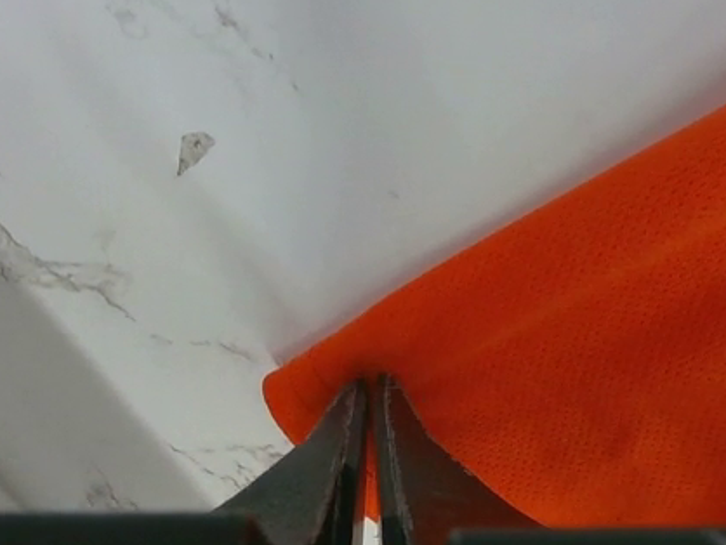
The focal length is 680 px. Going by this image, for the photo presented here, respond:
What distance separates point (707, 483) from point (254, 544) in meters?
0.128

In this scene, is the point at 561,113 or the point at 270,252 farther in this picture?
the point at 270,252

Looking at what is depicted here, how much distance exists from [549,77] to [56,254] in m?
0.117

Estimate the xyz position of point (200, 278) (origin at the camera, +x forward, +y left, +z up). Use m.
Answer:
(0.153, 0.036, -0.001)

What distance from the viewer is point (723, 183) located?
0.113m

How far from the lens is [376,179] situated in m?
0.133

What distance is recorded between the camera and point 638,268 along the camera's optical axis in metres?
0.122

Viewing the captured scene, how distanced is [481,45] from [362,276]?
51 millimetres

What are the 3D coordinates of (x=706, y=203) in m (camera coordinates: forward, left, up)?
(0.115, -0.059, 0.012)

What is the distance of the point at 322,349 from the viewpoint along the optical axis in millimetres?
148

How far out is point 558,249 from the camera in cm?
12.6

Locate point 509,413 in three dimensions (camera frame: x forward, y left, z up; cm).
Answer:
(14.0, -3.1, -2.9)

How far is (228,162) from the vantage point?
0.140 m

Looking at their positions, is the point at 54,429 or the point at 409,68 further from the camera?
the point at 54,429

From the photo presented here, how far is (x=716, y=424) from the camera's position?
12.8 cm

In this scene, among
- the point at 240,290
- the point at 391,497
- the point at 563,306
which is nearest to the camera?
the point at 391,497

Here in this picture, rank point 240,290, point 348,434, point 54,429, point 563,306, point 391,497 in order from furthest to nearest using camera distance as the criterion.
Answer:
point 54,429, point 240,290, point 563,306, point 348,434, point 391,497

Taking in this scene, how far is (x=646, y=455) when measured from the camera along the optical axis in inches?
5.28

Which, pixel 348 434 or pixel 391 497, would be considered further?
pixel 348 434

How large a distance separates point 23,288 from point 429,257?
0.103m

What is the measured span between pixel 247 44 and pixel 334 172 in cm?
2.8

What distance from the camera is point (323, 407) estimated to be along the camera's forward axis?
6.00 inches
